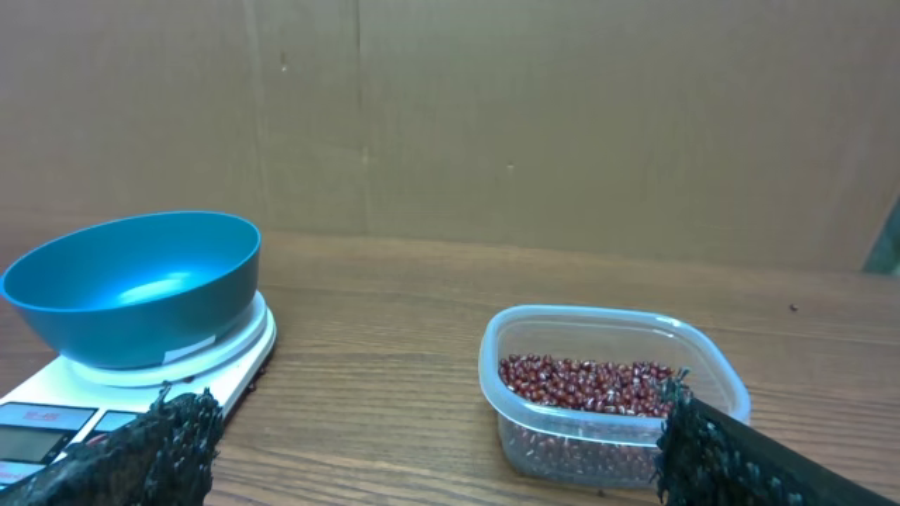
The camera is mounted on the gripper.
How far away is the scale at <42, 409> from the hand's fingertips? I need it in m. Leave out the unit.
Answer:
0.353
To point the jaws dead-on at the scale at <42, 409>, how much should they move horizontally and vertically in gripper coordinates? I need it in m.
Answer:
left 0.274; down 0.154
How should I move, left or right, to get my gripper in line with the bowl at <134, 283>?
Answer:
left
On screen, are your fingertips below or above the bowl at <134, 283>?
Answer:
below
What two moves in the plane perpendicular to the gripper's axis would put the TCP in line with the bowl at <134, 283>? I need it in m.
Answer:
left 0.278; down 0.122
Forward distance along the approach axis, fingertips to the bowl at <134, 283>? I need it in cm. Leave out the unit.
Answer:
28.0
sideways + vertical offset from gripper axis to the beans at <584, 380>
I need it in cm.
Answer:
right 9.5; down 14.3
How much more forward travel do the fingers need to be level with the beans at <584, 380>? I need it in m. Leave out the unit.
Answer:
0.181
